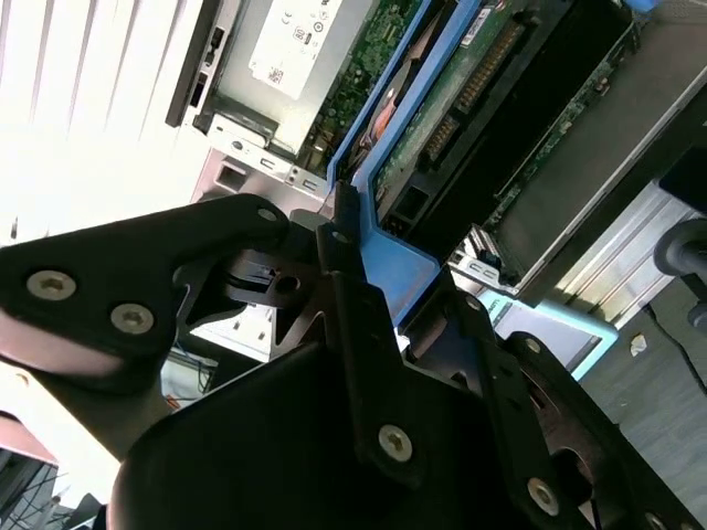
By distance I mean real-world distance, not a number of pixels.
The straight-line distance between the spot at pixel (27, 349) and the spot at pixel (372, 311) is 6 cm.
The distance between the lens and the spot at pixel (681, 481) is 214 cm.
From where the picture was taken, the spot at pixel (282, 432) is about 7 cm away.
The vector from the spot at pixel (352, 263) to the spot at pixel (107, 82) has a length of 50 cm.
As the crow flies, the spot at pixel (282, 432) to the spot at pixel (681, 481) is 285 cm.
